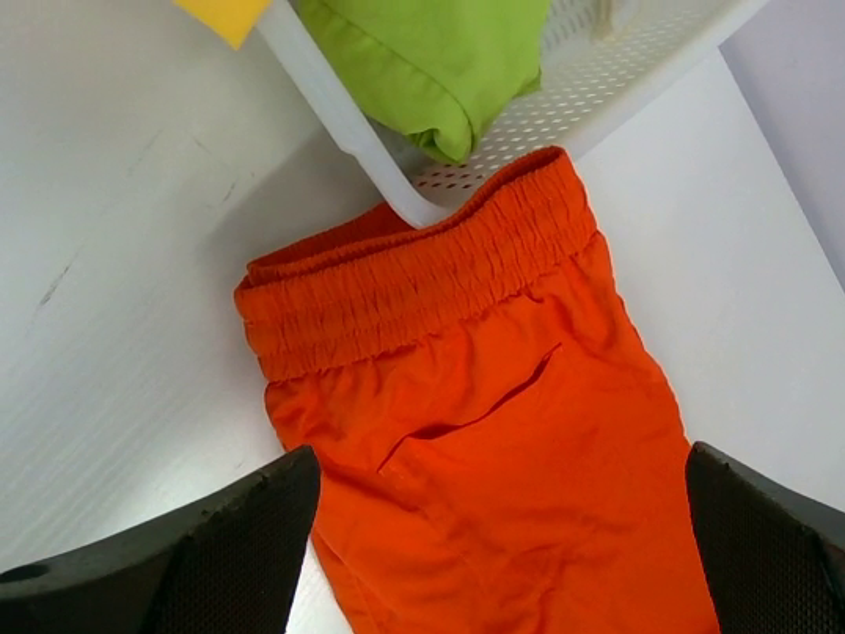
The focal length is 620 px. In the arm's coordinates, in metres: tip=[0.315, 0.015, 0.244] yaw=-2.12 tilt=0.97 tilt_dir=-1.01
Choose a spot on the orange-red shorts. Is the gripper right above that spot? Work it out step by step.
Orange-red shorts: at (476, 393)
Spot straight below the gripper: (299, 400)
Error right in the image ≈ 0.096 m
Error up in the image ≈ -0.001 m
Image right, in the arm's axes = (cos(yaw), sin(yaw)) = (cos(-2.12), sin(-2.12)) = (-0.522, -0.853)
Image up, in the arm's axes = (-sin(yaw), cos(yaw)) = (0.853, -0.522)
Move = error right × image right + error up × image up = 0.096 × (-0.522, -0.853) + (-0.001) × (0.853, -0.522) = (-0.051, -0.081) m
New position = tip + move = (0.315, 0.015) + (-0.051, -0.081) = (0.264, -0.066) m
Distance to move = √((-0.051)² + (-0.081)²) = 0.096 m
Lined up (within 0.02 m)? 0.096 ≥ 0.02, so no
